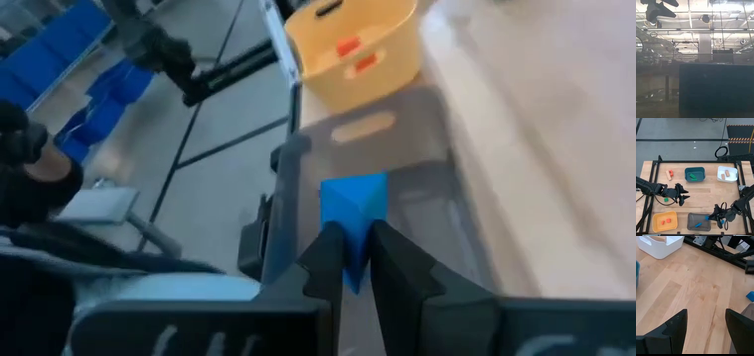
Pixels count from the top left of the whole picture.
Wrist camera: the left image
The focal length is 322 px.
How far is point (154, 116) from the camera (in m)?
3.357
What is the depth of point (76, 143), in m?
2.814
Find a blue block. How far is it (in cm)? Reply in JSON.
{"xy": [353, 209], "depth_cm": 9.8}
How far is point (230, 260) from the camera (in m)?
1.523
